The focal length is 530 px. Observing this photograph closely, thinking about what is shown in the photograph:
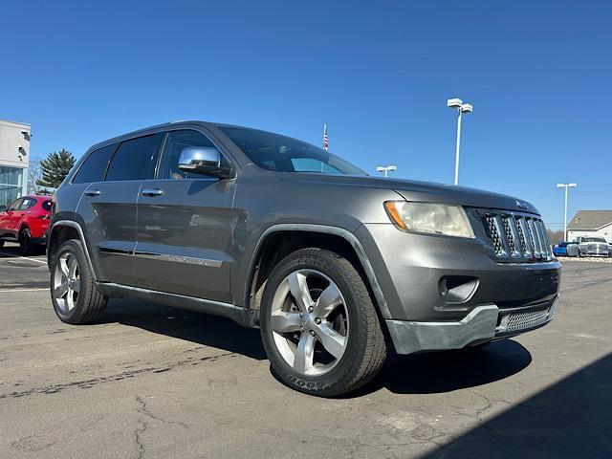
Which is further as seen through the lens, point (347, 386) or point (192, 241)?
point (192, 241)

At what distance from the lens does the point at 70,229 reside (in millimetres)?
5590

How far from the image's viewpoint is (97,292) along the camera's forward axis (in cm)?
515

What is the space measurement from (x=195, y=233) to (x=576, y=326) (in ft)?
16.1

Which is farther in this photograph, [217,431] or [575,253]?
[575,253]

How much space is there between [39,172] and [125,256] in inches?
3262

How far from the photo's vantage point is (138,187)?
4637 mm

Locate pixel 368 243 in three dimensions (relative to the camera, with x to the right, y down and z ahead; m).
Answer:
(0.36, 0.08, 3.06)

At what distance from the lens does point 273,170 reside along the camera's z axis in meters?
3.95

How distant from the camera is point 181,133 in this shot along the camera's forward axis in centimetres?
459

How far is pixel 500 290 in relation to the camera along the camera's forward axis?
123 inches

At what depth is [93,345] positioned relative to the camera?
14.9 feet

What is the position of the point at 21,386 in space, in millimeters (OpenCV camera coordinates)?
(-1830, 1012, 3438)

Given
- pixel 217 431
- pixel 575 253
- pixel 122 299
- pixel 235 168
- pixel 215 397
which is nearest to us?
pixel 217 431

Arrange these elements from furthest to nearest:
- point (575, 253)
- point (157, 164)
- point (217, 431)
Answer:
point (575, 253) → point (157, 164) → point (217, 431)

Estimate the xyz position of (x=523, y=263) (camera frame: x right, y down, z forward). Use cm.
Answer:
(137, 21, 336)

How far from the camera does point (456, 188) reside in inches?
133

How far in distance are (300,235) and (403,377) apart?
130 cm

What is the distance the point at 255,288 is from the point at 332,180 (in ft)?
3.07

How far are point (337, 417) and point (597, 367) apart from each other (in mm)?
2574

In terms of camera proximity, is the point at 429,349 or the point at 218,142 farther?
the point at 218,142

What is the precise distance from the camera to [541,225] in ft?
13.2

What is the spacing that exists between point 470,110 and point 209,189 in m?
22.5
